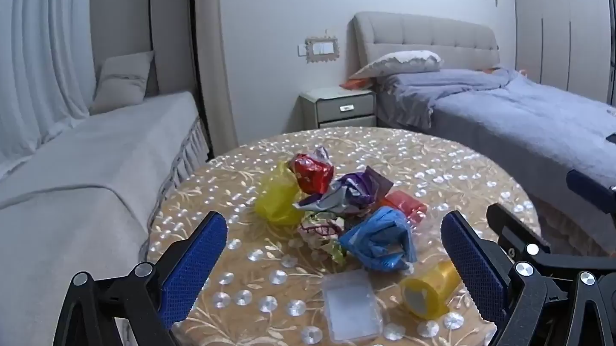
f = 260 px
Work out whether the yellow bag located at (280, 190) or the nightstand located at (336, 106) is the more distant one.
That would be the nightstand.
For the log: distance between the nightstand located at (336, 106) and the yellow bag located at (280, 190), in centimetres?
The distance is about 147.6cm.
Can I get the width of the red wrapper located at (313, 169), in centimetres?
Looks like 5.7cm.
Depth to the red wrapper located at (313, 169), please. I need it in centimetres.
Estimated at 39.1cm.
